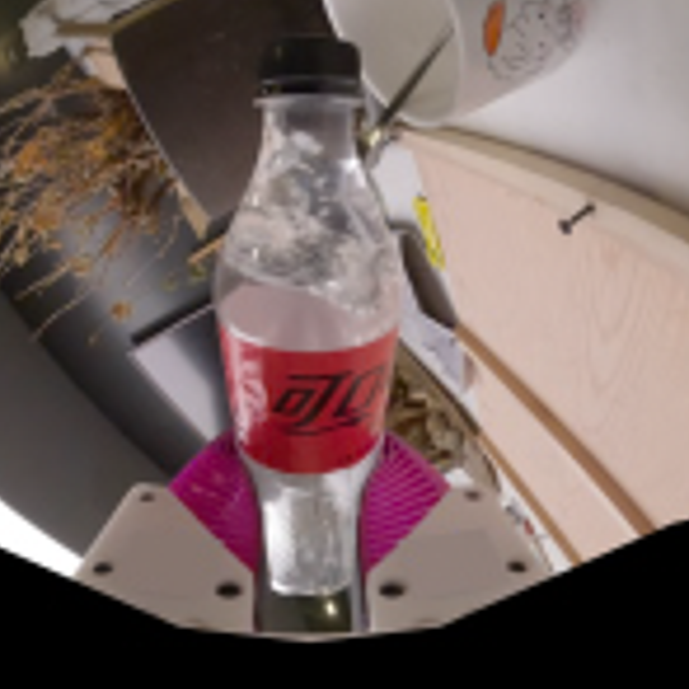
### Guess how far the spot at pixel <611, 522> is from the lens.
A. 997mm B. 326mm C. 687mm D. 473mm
B

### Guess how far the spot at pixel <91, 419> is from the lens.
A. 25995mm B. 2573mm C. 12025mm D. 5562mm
B

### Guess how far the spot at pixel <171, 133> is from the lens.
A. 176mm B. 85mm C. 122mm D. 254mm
D

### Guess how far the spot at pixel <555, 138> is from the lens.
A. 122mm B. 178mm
B

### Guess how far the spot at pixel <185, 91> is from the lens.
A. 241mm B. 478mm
A

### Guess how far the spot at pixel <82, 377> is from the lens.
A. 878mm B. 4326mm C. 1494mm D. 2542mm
D

